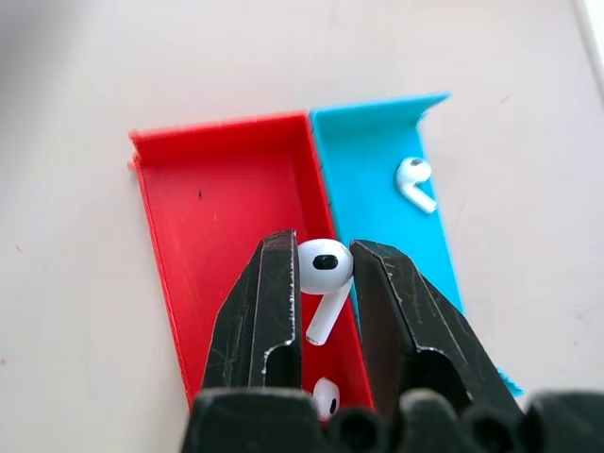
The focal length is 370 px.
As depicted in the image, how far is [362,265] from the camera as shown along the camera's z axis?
8.9 cm

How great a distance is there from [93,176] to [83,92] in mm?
38

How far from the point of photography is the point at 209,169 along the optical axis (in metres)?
0.17

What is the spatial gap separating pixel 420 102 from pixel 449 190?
5.5 centimetres

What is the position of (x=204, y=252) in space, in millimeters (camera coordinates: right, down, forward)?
(-42, 12, 170)

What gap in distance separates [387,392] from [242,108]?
5.91 inches

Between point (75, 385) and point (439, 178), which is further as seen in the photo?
point (439, 178)

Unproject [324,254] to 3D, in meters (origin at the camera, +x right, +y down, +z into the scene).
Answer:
(0.007, 0.008, 0.099)

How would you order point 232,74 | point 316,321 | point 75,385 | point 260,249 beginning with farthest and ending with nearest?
point 232,74 → point 75,385 → point 316,321 → point 260,249

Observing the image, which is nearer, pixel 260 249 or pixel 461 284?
pixel 260 249

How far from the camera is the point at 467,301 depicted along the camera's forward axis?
20.2 cm

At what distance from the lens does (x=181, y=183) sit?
0.17m

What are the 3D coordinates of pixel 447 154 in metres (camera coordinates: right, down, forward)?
(0.084, -0.040, 0.208)

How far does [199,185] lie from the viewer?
17.3 cm

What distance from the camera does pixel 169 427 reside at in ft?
0.53

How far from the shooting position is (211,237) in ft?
0.56

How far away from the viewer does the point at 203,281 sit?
0.17 meters

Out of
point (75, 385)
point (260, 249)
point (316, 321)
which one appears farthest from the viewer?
point (75, 385)

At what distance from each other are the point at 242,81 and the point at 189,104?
0.093ft

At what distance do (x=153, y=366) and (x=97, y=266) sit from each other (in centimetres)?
4.9

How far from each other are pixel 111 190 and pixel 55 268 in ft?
0.13

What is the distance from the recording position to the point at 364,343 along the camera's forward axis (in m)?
0.08

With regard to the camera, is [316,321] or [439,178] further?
[439,178]
